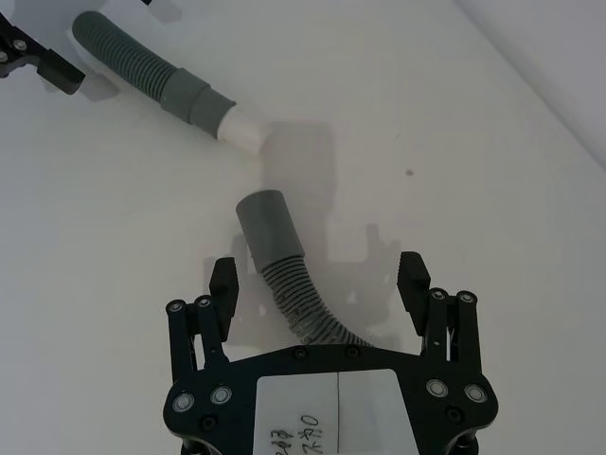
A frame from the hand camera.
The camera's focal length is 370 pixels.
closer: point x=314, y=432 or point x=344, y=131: Point x=314, y=432
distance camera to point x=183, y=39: 25.1 cm
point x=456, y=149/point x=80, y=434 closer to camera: Point x=80, y=434
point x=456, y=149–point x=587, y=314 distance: 13.2 cm
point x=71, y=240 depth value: 20.0 cm
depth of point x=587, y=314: 23.0 cm
